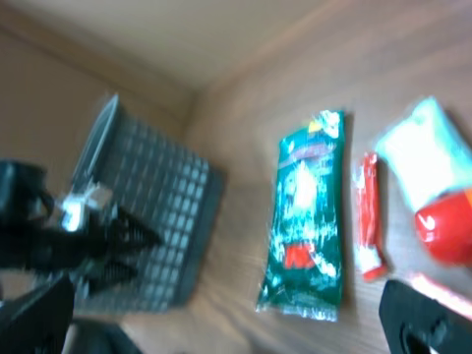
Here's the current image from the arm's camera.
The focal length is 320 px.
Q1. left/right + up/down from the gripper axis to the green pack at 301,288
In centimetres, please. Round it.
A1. Move the gripper 10 cm right and 24 cm down.

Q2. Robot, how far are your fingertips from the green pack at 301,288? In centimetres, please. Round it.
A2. That's about 36 cm.

